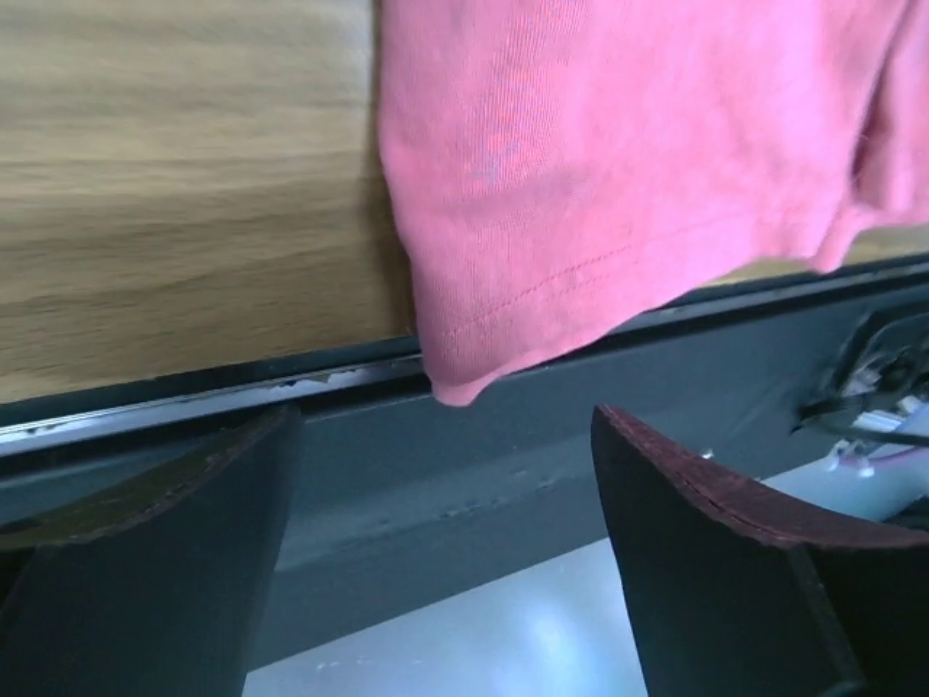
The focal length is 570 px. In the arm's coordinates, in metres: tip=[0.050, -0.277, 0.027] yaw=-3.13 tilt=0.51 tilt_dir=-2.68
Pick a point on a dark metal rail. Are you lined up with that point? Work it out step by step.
Dark metal rail: at (479, 465)
Spot straight below the gripper: (425, 387)
Gap right in the picture: about 0.021 m
Gap up in the picture: about -0.051 m
Picture right, in the arm's axes = (cos(yaw), sin(yaw)) = (cos(-3.13), sin(-3.13)) = (-1.000, -0.012)
Picture up, in the arm's axes = (-sin(yaw), cos(yaw)) = (0.012, -1.000)
Move = gap right * picture right + gap up * picture up = 0.021 * (-1.000, -0.012) + (-0.051) * (0.012, -1.000) = (-0.022, 0.051) m
Goal = tip + move = (0.050, -0.277) + (-0.022, 0.051) = (0.028, -0.226) m
Length of the move = sqrt((-0.022)^2 + 0.051^2) = 0.056 m
Lined up (within 0.02 m)? 0.056 >= 0.02, so no
